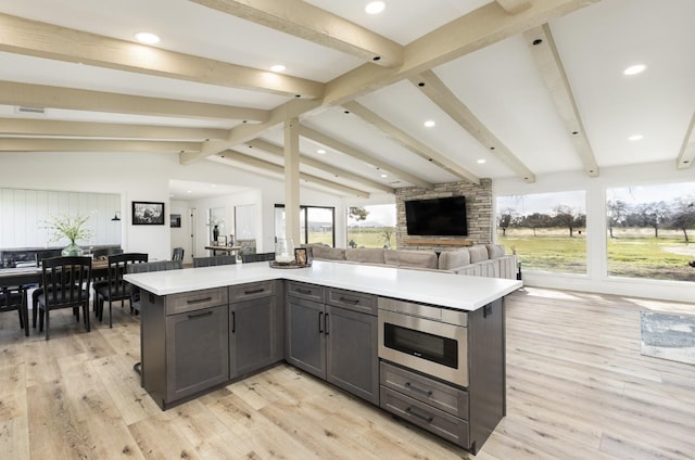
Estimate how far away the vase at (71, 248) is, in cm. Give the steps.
Edge pixels: (61, 252), (84, 251)
Real size ≈ 32.0 cm
Size in pixels = √((84 − 61)² + (252 − 251)²) = 23 px
Focal length ≈ 340 px
Distance = focal length × real size ÷ size in pixels = 340 × 32.0 ÷ 23 = 473.0 cm
